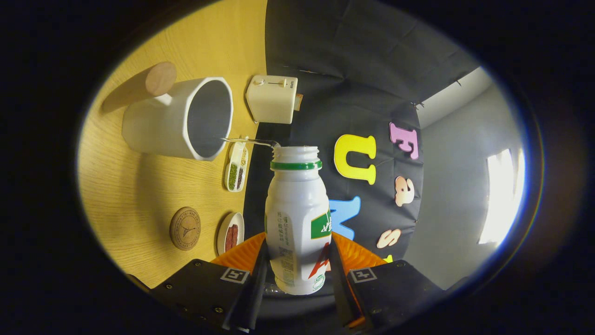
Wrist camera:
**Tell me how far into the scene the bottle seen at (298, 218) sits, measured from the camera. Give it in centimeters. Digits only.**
9.4

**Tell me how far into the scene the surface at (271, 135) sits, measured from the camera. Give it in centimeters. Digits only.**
81.2

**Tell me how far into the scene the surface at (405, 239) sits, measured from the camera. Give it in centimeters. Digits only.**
90.4

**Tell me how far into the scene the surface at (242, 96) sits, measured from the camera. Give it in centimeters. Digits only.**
41.4

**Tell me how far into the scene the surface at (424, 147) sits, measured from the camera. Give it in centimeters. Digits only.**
105.4

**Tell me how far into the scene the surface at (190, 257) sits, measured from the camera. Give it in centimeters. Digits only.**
18.7

